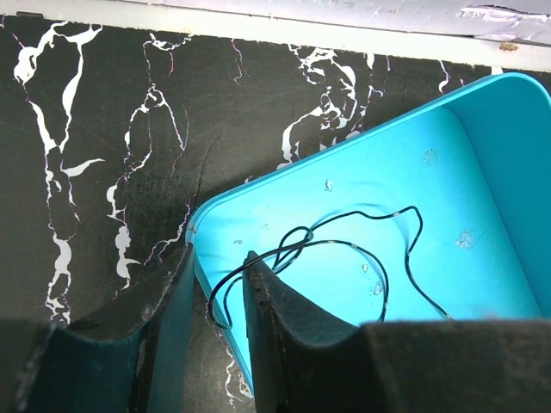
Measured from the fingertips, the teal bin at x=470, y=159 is 7.1 inches away.
